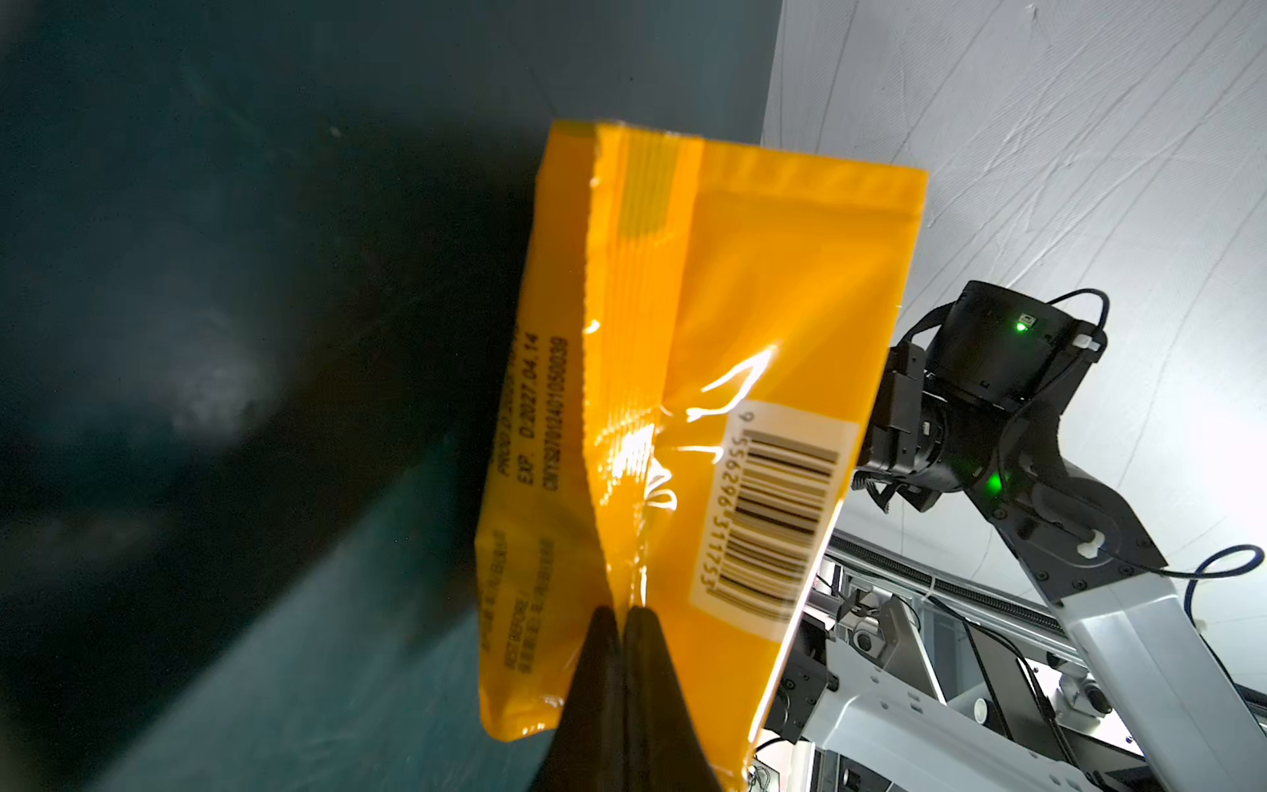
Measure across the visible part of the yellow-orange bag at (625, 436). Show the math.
Real size ≈ 6.5 cm
Edge pixels: (500, 410), (844, 484)
Apparent size = √((844 - 500)² + (484 - 410)²) = 352 px
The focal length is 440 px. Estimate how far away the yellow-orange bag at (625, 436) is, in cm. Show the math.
Distance from the camera = focal length · real size / apparent size = 440 · 6.5 / 352 = 8.1 cm
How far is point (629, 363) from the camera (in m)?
0.08
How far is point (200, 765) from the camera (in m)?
0.07
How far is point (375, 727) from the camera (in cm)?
10.3
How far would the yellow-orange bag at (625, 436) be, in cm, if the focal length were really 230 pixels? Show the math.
Distance from the camera = focal length · real size / apparent size = 230 · 6.5 / 352 = 4.2 cm
